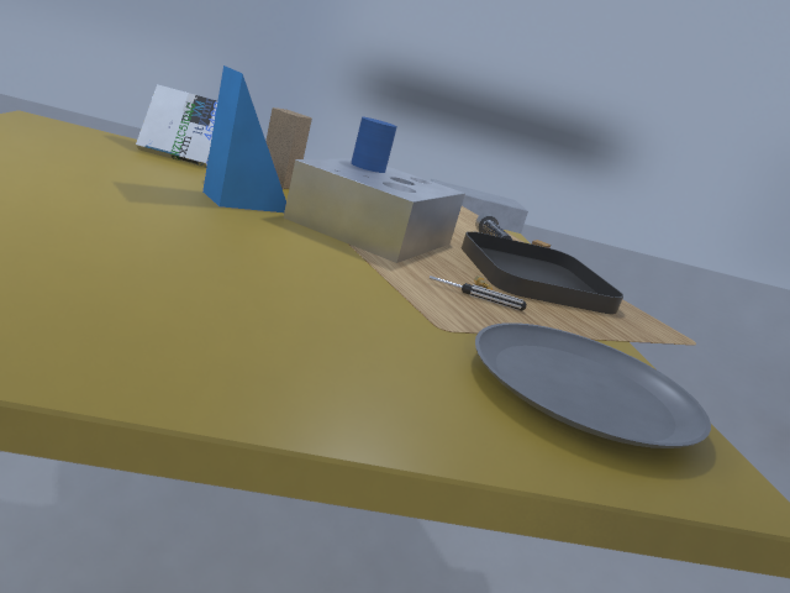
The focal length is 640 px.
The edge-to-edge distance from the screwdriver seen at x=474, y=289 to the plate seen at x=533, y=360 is 69 mm.
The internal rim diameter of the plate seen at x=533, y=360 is 177 mm.
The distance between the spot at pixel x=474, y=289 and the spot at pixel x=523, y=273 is 165 mm.
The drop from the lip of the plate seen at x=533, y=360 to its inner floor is 12 mm.
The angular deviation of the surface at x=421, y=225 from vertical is 0°.
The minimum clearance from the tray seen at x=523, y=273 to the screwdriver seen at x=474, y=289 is 44 mm.
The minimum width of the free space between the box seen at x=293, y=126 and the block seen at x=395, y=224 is 86 mm.
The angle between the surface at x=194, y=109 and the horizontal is 58°.
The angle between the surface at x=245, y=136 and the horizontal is 90°.
